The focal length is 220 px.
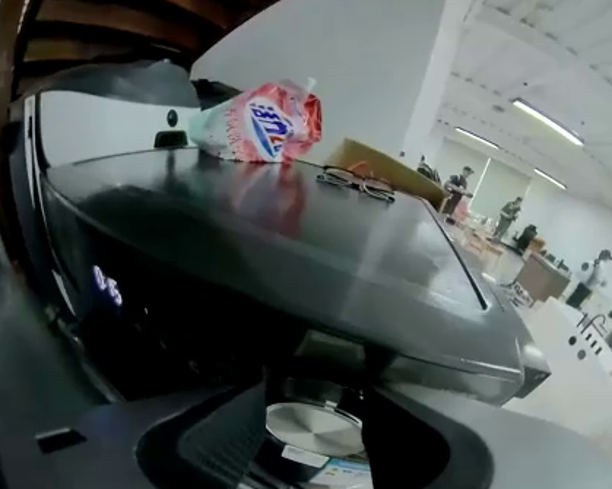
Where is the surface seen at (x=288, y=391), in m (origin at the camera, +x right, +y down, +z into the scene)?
(-0.009, 0.071, 0.093)

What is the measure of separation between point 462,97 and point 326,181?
15.611 ft

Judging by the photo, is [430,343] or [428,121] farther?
[428,121]

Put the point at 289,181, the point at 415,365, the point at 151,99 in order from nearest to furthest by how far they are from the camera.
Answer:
1. the point at 415,365
2. the point at 289,181
3. the point at 151,99

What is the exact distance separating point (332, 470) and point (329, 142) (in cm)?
159.0

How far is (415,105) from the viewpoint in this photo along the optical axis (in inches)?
47.52

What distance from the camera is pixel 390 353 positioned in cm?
8.6

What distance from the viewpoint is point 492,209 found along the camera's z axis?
15.314 ft

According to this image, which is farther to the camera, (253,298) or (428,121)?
(428,121)

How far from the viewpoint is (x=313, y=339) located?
9.2cm

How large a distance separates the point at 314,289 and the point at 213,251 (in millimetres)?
58

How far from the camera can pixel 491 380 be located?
81mm

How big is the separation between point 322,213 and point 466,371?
0.15 meters

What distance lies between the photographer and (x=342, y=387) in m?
0.09

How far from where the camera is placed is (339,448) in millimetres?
104

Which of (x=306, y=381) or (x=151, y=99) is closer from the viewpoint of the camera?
(x=306, y=381)

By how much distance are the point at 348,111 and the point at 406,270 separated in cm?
151.0

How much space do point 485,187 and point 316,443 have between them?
260.04 inches

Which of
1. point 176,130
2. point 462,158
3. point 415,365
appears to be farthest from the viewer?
point 462,158

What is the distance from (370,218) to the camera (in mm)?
198

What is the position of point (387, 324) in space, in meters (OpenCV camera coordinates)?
(0.037, 0.036, 0.093)

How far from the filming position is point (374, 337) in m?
0.09

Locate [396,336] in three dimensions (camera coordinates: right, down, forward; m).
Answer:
(0.040, 0.041, 0.088)
